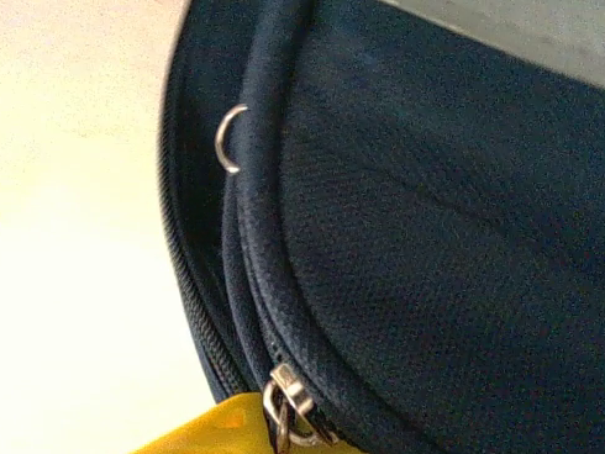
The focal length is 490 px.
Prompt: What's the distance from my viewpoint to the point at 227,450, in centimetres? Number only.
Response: 7.0

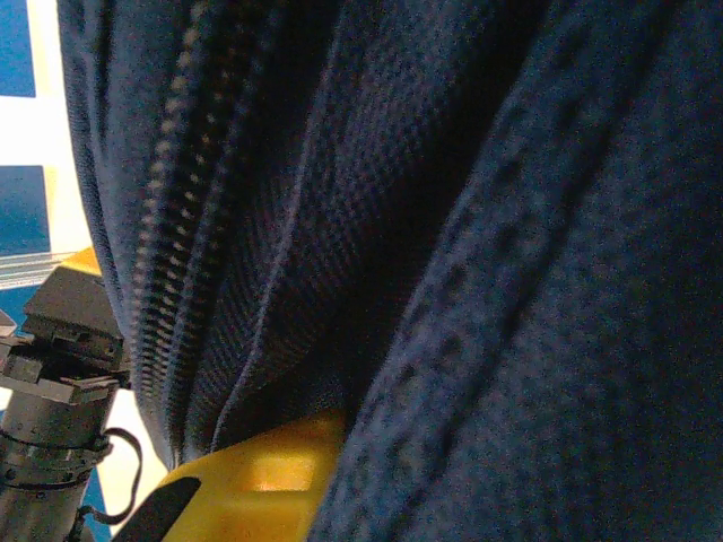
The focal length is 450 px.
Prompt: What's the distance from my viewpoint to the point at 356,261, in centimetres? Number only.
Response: 6.5

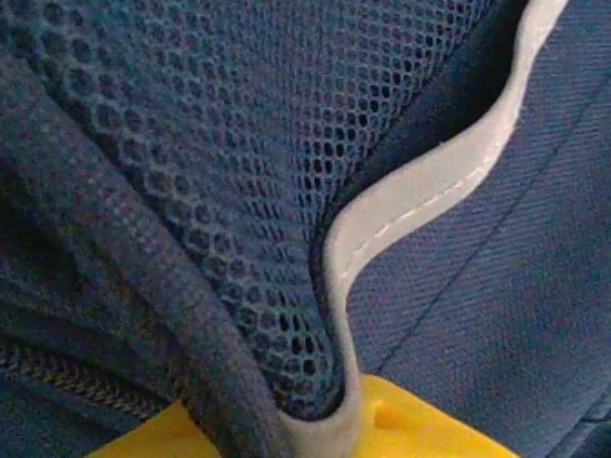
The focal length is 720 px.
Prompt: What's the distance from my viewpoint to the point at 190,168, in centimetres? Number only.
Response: 6.9

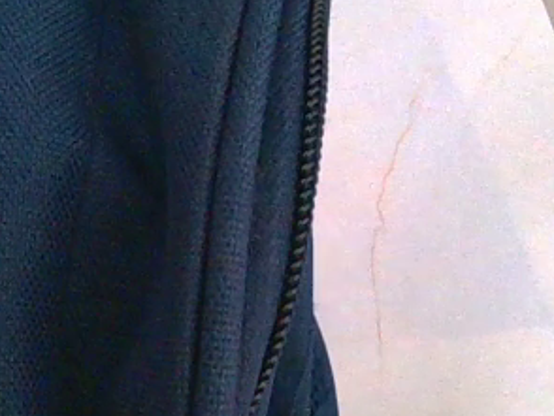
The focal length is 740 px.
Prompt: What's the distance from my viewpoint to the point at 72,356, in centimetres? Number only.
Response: 9.2

